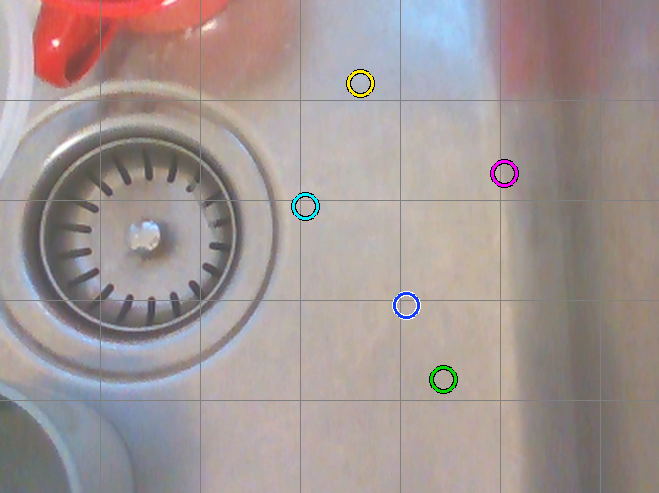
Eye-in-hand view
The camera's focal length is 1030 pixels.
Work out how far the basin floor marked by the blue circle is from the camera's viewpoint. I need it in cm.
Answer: Roughly 38.8 cm.
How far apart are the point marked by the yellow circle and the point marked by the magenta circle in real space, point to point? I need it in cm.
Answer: Roughly 6.5 cm.
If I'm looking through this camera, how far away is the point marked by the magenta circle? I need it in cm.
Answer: It's about 38.8 cm away.
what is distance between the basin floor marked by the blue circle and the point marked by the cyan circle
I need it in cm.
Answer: 5.3 cm or so.
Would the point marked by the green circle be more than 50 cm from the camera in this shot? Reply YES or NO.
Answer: NO
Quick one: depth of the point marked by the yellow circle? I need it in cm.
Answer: It's 38.9 cm away.
